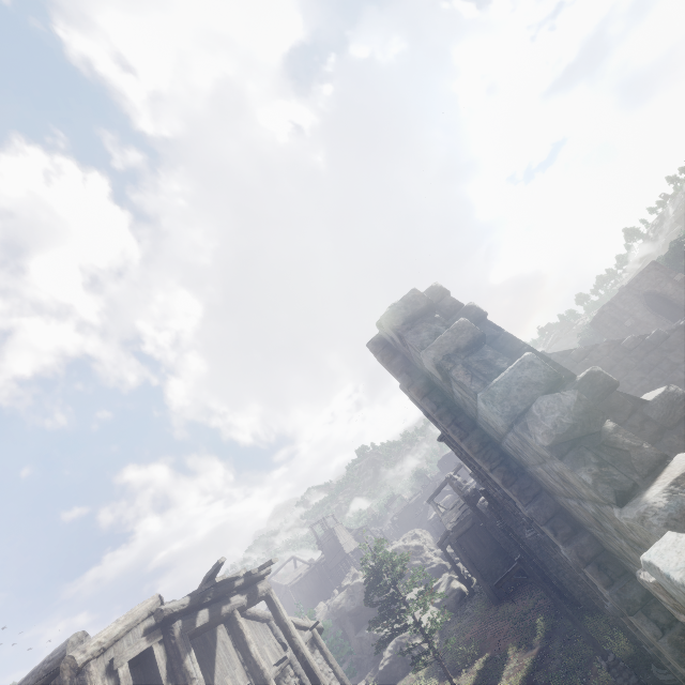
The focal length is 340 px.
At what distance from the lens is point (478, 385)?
3.98 metres

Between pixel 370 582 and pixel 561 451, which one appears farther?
pixel 370 582

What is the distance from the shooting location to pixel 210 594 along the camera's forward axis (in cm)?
995

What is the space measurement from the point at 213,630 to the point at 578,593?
16.5 meters

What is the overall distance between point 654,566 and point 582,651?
20.3 metres

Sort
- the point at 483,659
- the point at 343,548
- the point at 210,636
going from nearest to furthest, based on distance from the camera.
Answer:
the point at 210,636 < the point at 483,659 < the point at 343,548

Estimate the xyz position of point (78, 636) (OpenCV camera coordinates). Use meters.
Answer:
(-5.55, 6.19, 7.21)

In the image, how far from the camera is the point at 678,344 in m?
13.4

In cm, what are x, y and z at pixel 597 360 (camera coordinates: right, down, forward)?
(1050, 73, 1409)

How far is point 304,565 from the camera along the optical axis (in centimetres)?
5331

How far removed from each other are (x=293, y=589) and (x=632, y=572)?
56.7 metres

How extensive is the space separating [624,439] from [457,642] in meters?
29.8

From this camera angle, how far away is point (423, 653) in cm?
1889

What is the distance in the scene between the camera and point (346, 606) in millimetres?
33812

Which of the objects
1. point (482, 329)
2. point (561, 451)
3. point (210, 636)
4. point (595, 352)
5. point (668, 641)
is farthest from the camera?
point (595, 352)

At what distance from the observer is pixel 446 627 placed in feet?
92.2

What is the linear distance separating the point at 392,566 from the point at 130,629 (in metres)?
17.6

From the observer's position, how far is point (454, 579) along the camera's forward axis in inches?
1287

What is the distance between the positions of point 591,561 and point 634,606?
0.62m

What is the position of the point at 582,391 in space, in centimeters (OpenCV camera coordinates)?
(413, 84, 589)

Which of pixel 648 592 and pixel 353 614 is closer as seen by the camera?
pixel 648 592

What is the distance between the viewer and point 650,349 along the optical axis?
44.7 feet

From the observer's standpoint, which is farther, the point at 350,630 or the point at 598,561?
the point at 350,630
